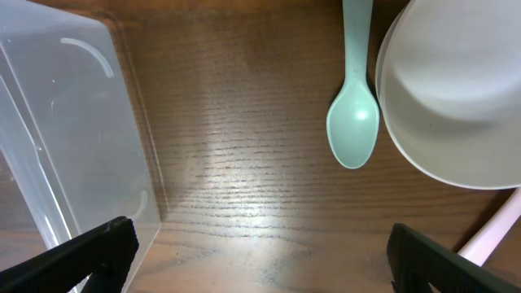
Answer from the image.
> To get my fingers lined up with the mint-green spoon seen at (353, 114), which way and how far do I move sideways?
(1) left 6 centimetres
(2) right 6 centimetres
(2) right 6 centimetres
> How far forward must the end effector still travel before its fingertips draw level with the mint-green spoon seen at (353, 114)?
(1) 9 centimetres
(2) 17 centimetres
(1) 9 centimetres
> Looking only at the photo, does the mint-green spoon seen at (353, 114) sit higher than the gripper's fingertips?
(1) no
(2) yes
(2) yes
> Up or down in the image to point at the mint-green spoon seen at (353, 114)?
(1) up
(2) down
(1) up
